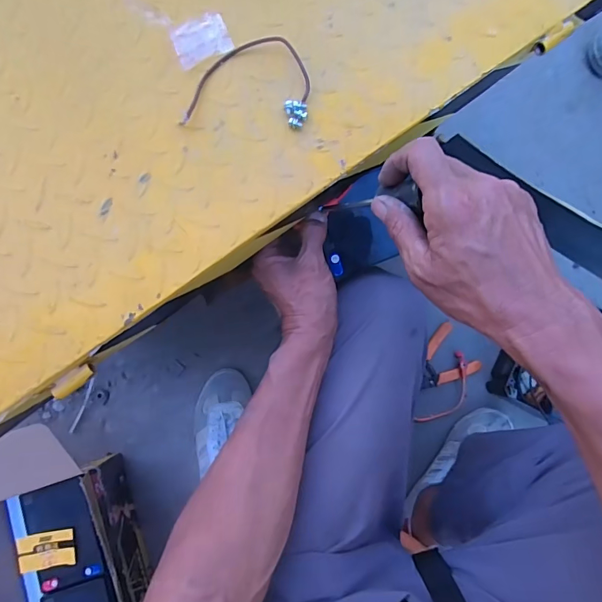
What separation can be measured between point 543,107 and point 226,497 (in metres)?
0.879

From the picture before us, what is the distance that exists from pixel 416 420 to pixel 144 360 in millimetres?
506

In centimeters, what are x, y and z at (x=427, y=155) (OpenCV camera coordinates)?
(7.9, -9.1, 25.9)

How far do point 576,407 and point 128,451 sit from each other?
0.714 meters

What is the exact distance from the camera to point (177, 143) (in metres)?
0.357

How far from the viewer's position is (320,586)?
381 millimetres

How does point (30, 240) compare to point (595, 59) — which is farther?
point (595, 59)

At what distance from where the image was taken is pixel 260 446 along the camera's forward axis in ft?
1.182

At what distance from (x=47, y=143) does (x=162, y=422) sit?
1.756 ft

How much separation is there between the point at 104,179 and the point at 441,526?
61.6 centimetres

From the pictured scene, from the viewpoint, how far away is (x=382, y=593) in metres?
0.385

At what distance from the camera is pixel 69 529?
619 millimetres

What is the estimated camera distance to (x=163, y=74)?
14.30 inches

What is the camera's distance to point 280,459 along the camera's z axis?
0.362 m

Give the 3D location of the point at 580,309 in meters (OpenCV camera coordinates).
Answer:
(0.168, 0.005, 0.249)

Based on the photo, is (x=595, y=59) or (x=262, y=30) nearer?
(x=262, y=30)

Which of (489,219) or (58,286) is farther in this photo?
(58,286)

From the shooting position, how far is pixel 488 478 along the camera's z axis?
0.523 metres

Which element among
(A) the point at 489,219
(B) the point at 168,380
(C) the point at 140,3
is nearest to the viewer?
(A) the point at 489,219

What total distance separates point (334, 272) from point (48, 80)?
1.024 feet

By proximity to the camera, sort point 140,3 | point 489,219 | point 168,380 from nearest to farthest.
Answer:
1. point 489,219
2. point 140,3
3. point 168,380

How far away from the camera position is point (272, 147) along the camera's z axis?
36.1 cm

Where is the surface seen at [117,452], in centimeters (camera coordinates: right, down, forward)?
(-32.4, 26.8, 73.2)
